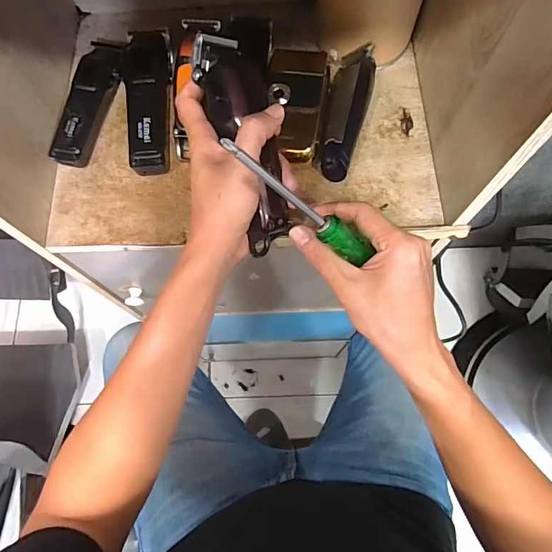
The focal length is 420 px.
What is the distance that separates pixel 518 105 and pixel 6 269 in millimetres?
1096

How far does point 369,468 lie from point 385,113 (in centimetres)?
46.5

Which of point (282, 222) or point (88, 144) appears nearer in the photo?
point (282, 222)

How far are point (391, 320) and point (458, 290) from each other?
107.0cm

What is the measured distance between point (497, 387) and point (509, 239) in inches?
15.49

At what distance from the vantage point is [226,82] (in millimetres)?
329

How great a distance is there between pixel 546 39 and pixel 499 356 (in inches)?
42.53

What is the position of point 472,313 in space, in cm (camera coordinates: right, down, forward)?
(58.6, 11.3, 127.6)

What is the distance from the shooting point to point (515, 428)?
3.613ft

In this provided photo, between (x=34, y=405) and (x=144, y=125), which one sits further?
(x=34, y=405)

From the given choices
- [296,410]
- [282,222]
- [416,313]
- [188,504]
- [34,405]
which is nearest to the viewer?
[416,313]

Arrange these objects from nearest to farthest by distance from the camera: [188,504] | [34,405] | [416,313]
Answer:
[416,313] < [188,504] < [34,405]

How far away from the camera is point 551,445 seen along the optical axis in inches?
40.90

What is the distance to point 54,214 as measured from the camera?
40.3 centimetres

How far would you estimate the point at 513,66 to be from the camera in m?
0.276

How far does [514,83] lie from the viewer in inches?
10.82

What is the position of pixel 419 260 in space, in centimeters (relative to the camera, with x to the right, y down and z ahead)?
(10.6, -1.1, 31.4)

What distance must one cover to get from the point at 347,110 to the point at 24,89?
0.293 meters

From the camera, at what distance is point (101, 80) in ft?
1.361

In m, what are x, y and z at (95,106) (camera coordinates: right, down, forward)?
(-0.179, -0.168, 0.412)

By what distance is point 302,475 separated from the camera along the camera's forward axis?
1.880ft

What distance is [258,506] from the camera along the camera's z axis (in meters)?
0.425

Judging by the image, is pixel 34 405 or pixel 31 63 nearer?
pixel 31 63
